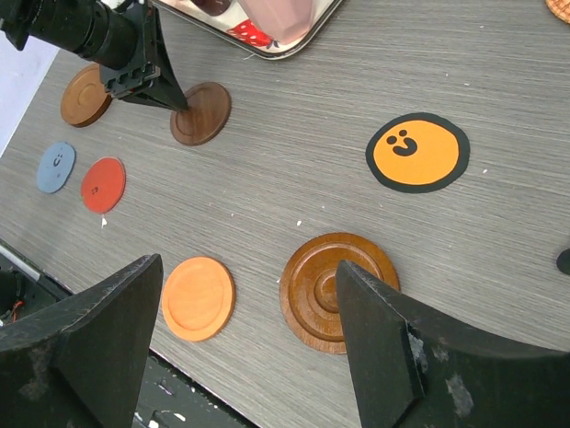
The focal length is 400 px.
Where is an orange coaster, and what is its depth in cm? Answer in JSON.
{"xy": [198, 297], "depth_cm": 42.6}
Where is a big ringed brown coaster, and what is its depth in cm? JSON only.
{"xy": [313, 293], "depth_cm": 37.0}
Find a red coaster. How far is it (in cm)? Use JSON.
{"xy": [103, 185], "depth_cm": 55.2}
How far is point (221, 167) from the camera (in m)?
0.47
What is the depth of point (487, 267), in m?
0.32
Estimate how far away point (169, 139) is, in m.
0.53
